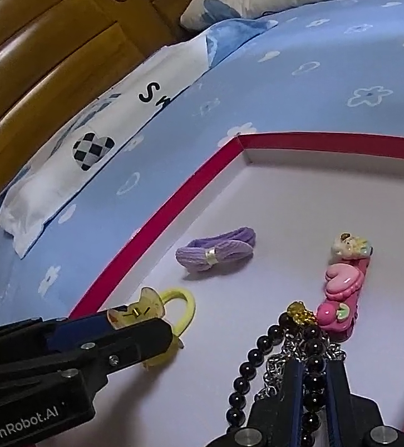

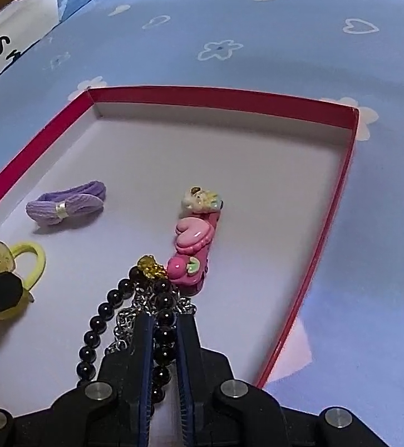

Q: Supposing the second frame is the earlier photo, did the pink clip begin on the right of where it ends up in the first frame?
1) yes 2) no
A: 2
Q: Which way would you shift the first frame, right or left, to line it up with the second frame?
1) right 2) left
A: 2
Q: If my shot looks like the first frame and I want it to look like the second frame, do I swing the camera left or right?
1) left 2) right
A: 2
